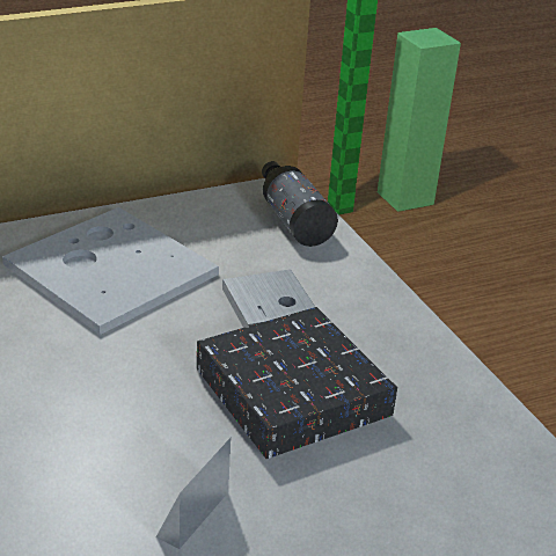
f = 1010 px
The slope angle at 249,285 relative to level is 0°.
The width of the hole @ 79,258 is 4.6 cm.
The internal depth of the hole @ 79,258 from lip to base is 1.0 cm.
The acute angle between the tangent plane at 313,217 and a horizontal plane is 90°.
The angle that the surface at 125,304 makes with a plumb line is 89°.
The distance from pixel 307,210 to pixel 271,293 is 15.4 cm.
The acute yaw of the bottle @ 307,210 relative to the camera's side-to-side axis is 68°.
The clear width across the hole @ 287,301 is 2.3 cm.
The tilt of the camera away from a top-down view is 56°.
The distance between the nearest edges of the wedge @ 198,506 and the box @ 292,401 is 6.3 cm.
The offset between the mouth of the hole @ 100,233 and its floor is 0.8 cm.
